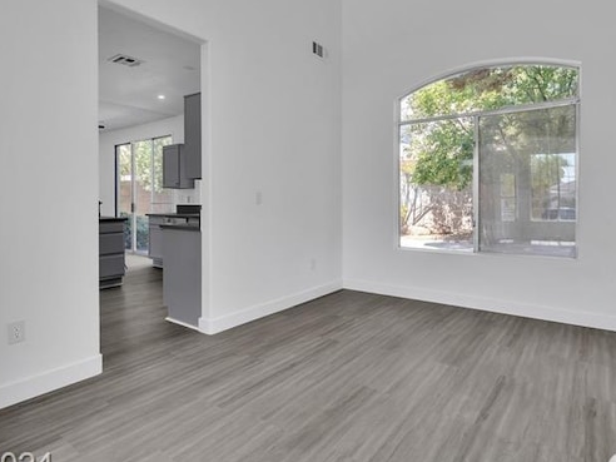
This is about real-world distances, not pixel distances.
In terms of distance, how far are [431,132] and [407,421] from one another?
335 cm

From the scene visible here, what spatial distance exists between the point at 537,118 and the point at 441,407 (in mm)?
3043

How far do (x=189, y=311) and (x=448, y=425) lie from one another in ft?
7.74

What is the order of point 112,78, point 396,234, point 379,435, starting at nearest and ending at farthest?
point 379,435 → point 396,234 → point 112,78

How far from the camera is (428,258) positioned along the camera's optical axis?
4.51m

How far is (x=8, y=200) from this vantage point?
7.11 feet

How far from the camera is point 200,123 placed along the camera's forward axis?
3.70 meters

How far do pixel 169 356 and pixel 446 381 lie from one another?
188 centimetres

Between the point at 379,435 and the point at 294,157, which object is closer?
the point at 379,435

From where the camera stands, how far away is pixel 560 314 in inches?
148

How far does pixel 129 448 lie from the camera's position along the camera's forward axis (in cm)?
180

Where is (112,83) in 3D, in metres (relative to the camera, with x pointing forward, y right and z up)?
(5.95, -2.93, 2.21)

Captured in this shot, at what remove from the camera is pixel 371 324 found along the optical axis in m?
3.66

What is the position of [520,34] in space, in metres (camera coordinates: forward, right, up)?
(3.86, 2.03, 1.89)

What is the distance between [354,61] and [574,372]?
3.91 metres

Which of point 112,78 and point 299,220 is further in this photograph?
point 112,78

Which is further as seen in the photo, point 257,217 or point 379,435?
point 257,217

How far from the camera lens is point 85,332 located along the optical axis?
253 cm

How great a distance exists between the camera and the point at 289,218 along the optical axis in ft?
13.8

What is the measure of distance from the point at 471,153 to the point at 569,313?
1.79 meters

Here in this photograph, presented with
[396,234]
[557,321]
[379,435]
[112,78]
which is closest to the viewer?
[379,435]

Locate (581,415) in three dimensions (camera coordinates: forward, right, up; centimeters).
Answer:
(214, 142, -95)

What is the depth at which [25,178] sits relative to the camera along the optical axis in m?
2.23
